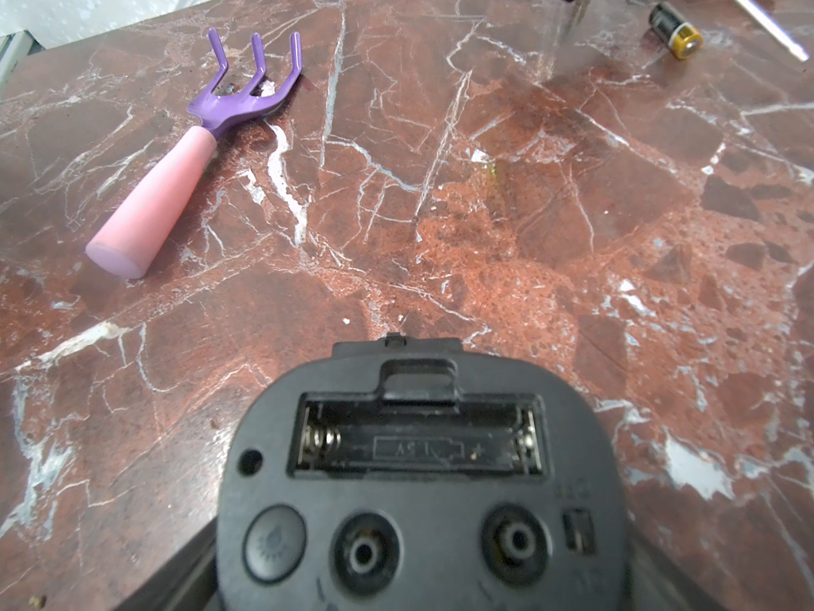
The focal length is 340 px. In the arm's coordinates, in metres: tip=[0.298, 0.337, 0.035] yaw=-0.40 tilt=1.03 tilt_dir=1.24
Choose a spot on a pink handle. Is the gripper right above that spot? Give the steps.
Pink handle: pixel (123, 247)
Where the gripper would land: (427, 510)
Offset right in the image ≈ -0.152 m
Offset up in the image ≈ 0.107 m
Image right, in the arm's axes = (cos(yaw), sin(yaw)) = (cos(-0.40), sin(-0.40)) = (0.921, -0.389)
Image up, in the arm's axes = (-sin(yaw), cos(yaw)) = (0.389, 0.921)
Move = offset right * image right + offset up * image up = -0.152 * (0.921, -0.389) + 0.107 * (0.389, 0.921) = (-0.098, 0.158) m
Goal = tip + move = (0.298, 0.337) + (-0.098, 0.158) = (0.200, 0.495) m
Length of the move = sqrt((-0.098)^2 + 0.158^2) = 0.186 m
Lined up (within 0.02 m)? 0.186 >= 0.02, so no
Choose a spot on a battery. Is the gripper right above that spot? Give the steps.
Battery: pixel (676, 32)
Where the gripper would land: (427, 510)
Offset right in the image ≈ 0.173 m
Offset up in the image ≈ 0.264 m
Image right, in the arm's axes = (cos(yaw), sin(yaw)) = (cos(-0.40), sin(-0.40)) = (0.921, -0.389)
Image up, in the arm's axes = (-sin(yaw), cos(yaw)) = (0.389, 0.921)
Move = offset right * image right + offset up * image up = 0.173 * (0.921, -0.389) + 0.264 * (0.389, 0.921) = (0.262, 0.176) m
Goal = tip + move = (0.298, 0.337) + (0.262, 0.176) = (0.560, 0.513) m
Length of the move = sqrt(0.262^2 + 0.176^2) = 0.316 m
Lined up (within 0.02 m)? 0.316 >= 0.02, so no
